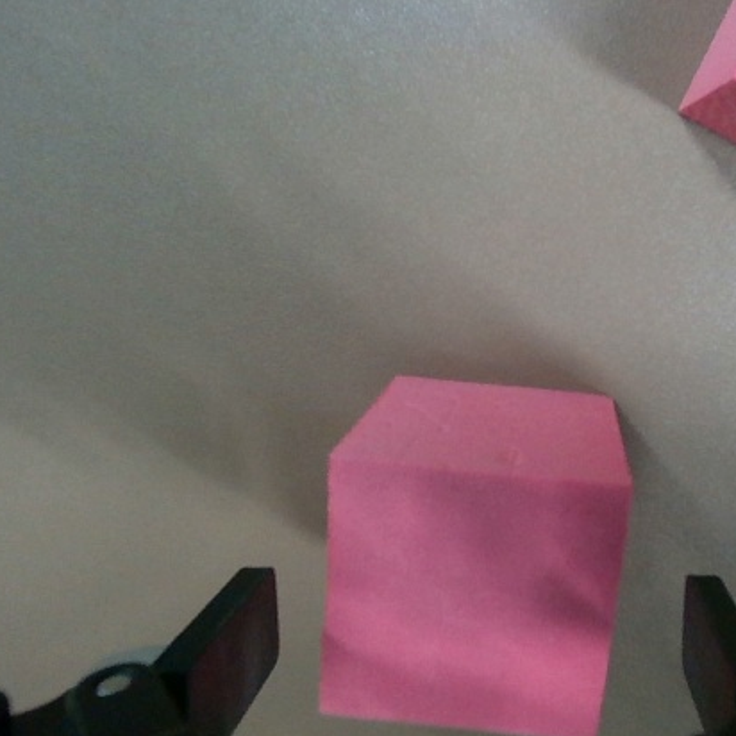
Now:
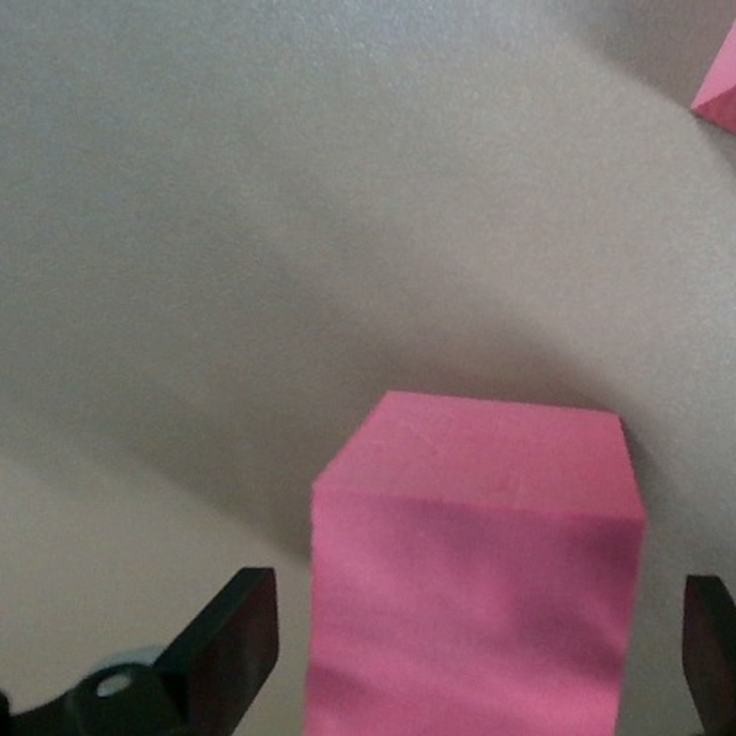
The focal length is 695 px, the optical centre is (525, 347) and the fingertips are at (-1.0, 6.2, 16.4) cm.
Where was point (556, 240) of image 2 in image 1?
[553, 234]
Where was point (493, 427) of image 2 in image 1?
[494, 408]
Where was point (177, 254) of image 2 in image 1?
[200, 248]
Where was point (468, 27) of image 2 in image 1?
[470, 36]
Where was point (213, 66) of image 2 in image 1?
[233, 73]
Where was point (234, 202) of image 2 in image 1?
[253, 200]
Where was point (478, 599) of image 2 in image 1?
[480, 560]
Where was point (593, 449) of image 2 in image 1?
[587, 427]
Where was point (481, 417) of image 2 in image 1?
[482, 399]
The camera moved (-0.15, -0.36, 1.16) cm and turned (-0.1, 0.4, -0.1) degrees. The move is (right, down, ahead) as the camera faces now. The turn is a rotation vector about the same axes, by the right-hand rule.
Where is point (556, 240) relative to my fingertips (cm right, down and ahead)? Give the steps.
In image 1: (553, 234)
Lens distortion: small
With the camera's turn undone = (553, 234) rotated by (0.1, -0.4, 0.1) degrees = (548, 233)
Shift in x = 548 - 556 = -8 px, too small to triangulate
Depth ~ 16.8 cm
Right of the camera = (x - centre x) * depth / focal length = (556 - 525) * 16.8 / 695 = 0.7 cm
Down from the camera = (y - centre y) * depth / focal length = (240 - 347) * 16.8 / 695 = -2.6 cm
From the fingertips = (right, down, depth) - fingertips = (0.7, -2.6, 16.8) - (-1.0, 6.2, 16.4) = (1.7, -8.8, 0.4) cm
If I closed now, would that point be between the fingertips? no
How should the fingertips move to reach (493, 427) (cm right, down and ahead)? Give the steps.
In image 1: (494, 408)
Lens distortion: small
With the camera's turn undone = (494, 408) rotated by (0.1, -0.4, 0.1) degrees = (489, 407)
Shift in y = 407 - 427 = -20 px
Pixels from centre = 407 - 347 = 60 px
Depth = (focal length * move down - pixels from centre * move ahead) / shift = (695 * (-0.36) - 60 * 1.16) / (-20) = (-250.2 - 69.6) / (-20) = -319.8 / (-20) = 16.0 cm
Right of the camera = (x - centre x) * depth / focal length = (493 - 525) * 16.0 / 695 = -0.7 cm
Down from the camera = (y - centre y) * depth / focal length = (427 - 347) * 16.0 / 695 = 1.8 cm
From the fingertips = (right, down, depth) - fingertips = (-0.7, 1.8, 16.0) - (-1.0, 6.2, 16.4) = (0.3, -4.4, -0.4) cm
If I closed now, would that point be between the fingertips? no
